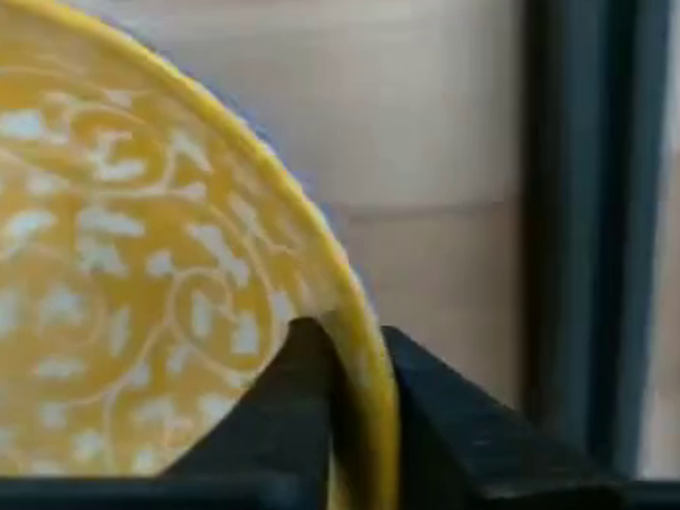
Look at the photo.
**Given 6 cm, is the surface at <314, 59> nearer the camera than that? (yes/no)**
No.

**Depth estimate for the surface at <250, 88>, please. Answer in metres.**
0.135 m.

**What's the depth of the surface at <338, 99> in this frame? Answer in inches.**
5.5 in.

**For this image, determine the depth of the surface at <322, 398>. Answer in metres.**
0.076 m.

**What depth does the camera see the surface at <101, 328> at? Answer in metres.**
0.128 m.

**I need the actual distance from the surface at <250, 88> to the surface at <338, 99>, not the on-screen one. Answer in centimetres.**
2.0 cm.

